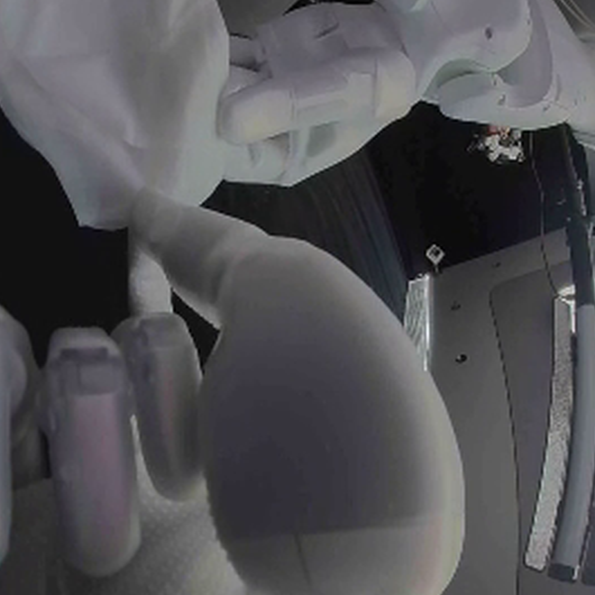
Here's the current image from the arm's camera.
Determine whether point (459, 398) is positioned farther from the camera than point (447, 178).
Answer:
no
Need to know the nearer one: point (427, 257) or point (456, 304).
Answer:
point (456, 304)
Tell me how far into the scene point (438, 288) sits, measured from the camera.
Answer:
2.72 metres
camera-to-point (450, 198) minus camera-to-point (108, 277)?
Answer:
2.10 metres
